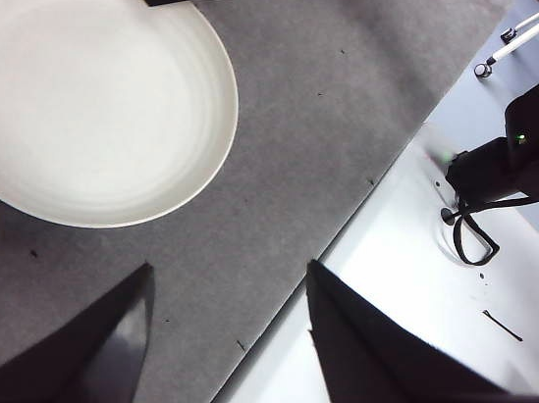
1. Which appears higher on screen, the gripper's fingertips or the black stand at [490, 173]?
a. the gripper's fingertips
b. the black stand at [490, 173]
b
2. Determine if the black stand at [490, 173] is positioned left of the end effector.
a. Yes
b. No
b
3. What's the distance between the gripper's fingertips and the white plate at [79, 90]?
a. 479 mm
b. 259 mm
b
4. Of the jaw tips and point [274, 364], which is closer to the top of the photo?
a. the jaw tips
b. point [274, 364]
a
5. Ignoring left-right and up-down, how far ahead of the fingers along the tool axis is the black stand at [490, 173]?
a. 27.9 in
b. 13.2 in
b
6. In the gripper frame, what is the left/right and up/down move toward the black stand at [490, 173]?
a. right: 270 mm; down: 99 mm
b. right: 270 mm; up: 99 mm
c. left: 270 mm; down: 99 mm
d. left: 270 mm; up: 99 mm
a
